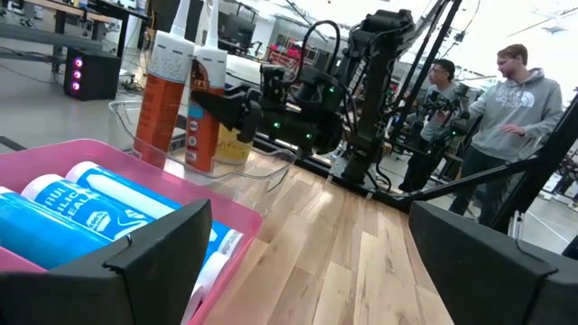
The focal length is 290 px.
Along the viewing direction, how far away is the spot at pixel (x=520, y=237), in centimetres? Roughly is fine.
70 cm
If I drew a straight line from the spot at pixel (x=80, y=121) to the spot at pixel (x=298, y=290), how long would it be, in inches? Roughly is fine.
114 in
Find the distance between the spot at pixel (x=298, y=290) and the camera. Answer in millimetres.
364 mm
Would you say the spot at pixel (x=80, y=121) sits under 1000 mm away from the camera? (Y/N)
N
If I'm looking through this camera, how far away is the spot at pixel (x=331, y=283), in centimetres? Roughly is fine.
40 cm
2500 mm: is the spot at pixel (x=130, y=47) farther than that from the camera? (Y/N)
Y
